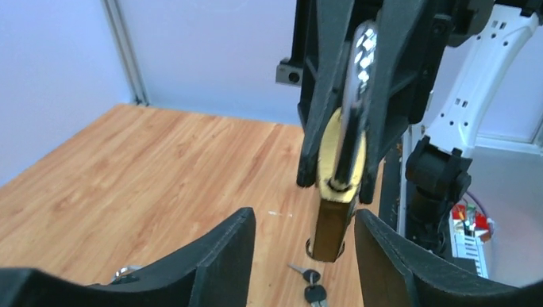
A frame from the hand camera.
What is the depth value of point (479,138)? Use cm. Depth: 72.1cm.
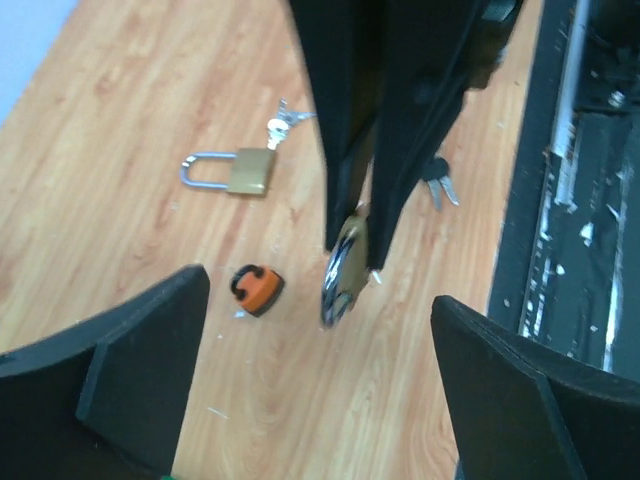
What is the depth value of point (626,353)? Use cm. Depth: 33.7cm.
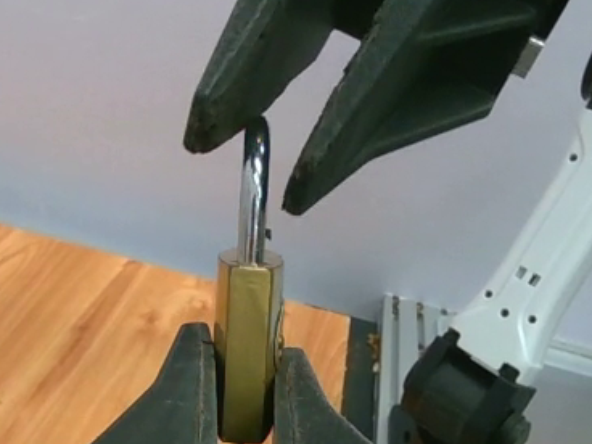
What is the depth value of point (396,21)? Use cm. Depth: 12.1cm.
